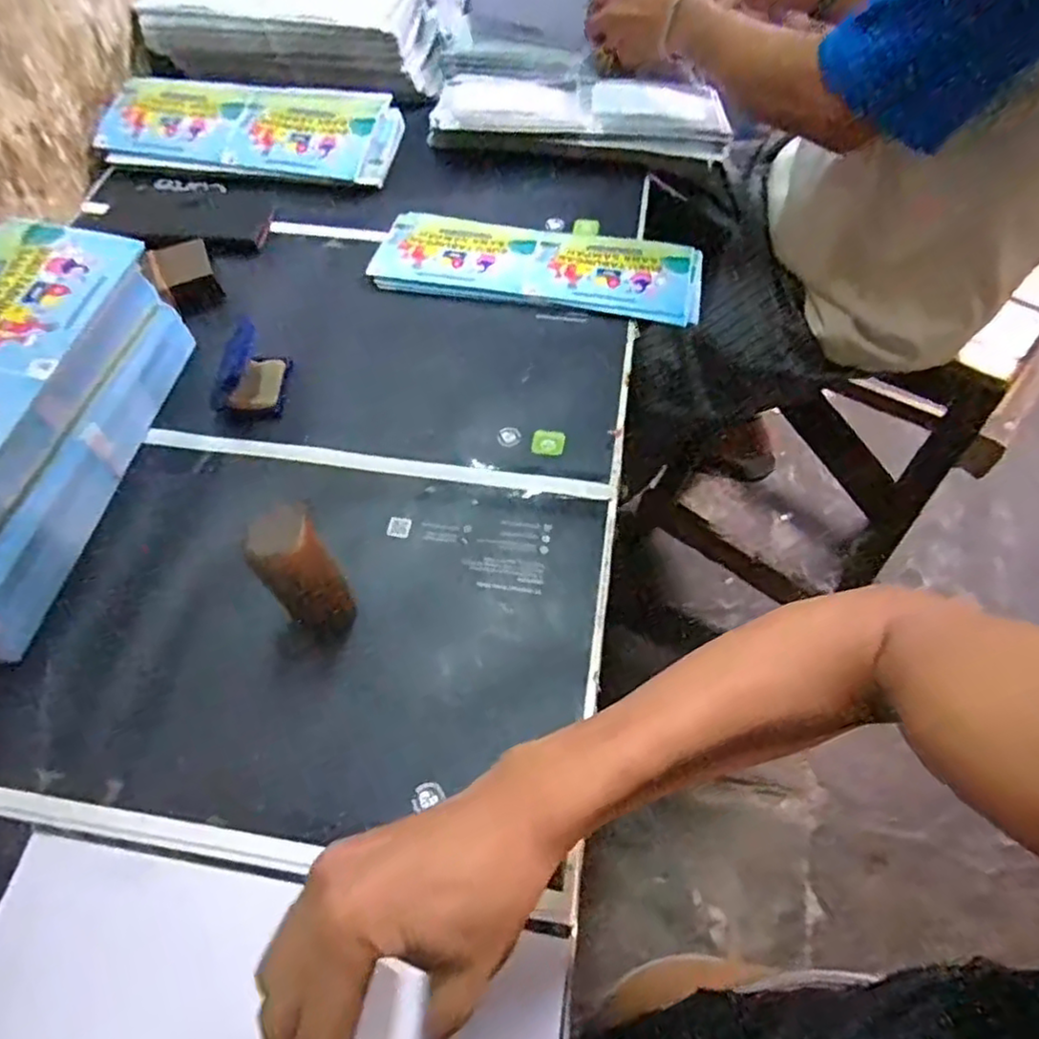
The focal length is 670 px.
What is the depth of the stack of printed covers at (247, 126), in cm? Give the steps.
Edge pixels: (101, 122), (401, 143)
Physical size ≈ 34.9 cm
Size in pixels = √((401 − 101)² + (143 − 122)²) = 301 px
Depth = focal length × physical size / size in pixels = 670 × 34.9 / 301 = 77.7 cm
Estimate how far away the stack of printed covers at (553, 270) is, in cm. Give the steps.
Edge pixels: (379, 247), (700, 287)
Physical size ≈ 32.3 cm
Size in pixels = √((700 − 379)² + (287 − 247)²) = 323 px
Depth = focal length × physical size / size in pixels = 670 × 32.3 / 323 = 67.0 cm
